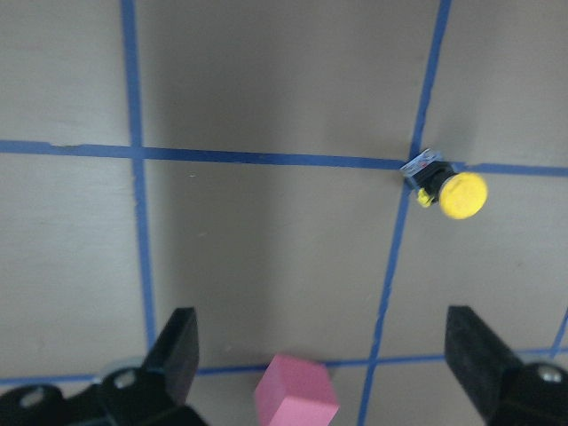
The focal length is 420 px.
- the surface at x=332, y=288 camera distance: 423 mm
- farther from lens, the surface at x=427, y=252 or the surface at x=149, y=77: The surface at x=427, y=252
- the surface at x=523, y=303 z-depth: 478 mm
